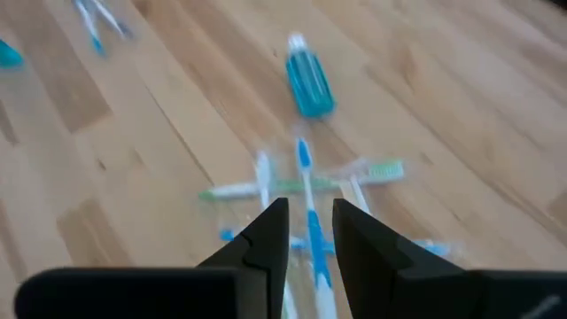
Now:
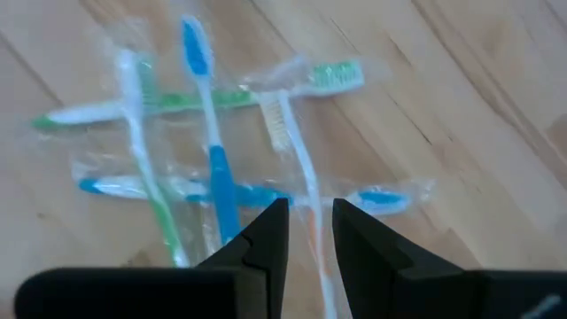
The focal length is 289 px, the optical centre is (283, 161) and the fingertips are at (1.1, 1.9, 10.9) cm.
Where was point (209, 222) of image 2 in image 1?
[305, 267]
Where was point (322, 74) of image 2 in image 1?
[377, 169]
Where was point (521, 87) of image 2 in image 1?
[517, 180]
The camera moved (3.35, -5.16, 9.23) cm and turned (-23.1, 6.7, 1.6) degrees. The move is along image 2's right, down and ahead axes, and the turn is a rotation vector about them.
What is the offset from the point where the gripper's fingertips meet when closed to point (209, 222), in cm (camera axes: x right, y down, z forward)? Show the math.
In image 1: (305, 267)
Lens distortion: small
With the camera's turn undone = (305, 267) rotated by (23.1, -6.7, -1.6) degrees = (272, 146)
Parallax in y = 146 - 222 = -76 px
Pixels from centre = 146 - 161 = -15 px
Depth = (focal length · move down - pixels from centre · move ahead) / parallax = (289 · (-5.16) - (-15) · 9.23) / (-76) = (-1491.24 - (-138.45)) / (-76) = -1352.79 / (-76) = 17.8 cm
Right of the camera = (x - centre x) · depth / focal length = (209 - 283) · 17.8 / 289 = -4.6 cm
Down from the camera = (y - centre y) · depth / focal length = (222 - 161) · 17.8 / 289 = 3.8 cm
Offset = (right, down, depth) - fingertips = (-4.6, 3.8, 17.8) - (1.1, 1.9, 10.9) = (-5.7, 1.9, 6.9) cm
Between the fingers? no
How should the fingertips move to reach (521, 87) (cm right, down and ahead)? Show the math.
In image 1: (517, 180)
Lens distortion: small
With the camera's turn undone = (517, 180) rotated by (23.1, -6.7, -1.6) degrees = (476, 57)
Parallax in x = 476 - 521 = -45 px
Pixels from centre = 476 - 283 = 193 px
Depth = (focal length · move right - pixels from centre · move ahead) / parallax = (289 · 3.35 - 193 · 9.23) / (-45) = (968.15 - 1781.39) / (-45) = -813.24 / (-45) = 18.1 cm
Right of the camera ≈ 15.1 cm
Down from the camera ≈ -4.7 cm
Offset = (right, down, depth) - fingertips = (15.1, -4.7, 18.1) - (1.1, 1.9, 10.9) = (14.0, -6.6, 7.2) cm
Between the fingers? no
